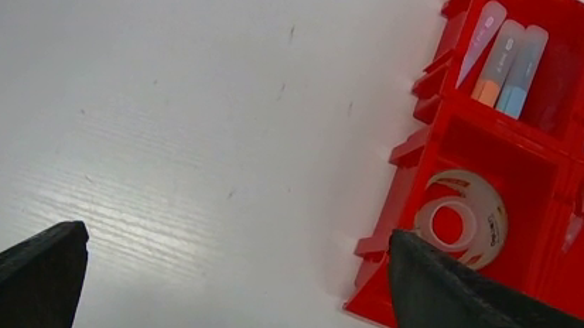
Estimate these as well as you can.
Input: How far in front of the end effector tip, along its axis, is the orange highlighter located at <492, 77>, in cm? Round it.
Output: 32 centimeters
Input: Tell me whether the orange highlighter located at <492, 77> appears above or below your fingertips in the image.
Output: above
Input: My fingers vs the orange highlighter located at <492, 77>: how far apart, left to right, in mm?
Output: 225 millimeters right
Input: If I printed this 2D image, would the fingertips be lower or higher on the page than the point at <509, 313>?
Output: higher
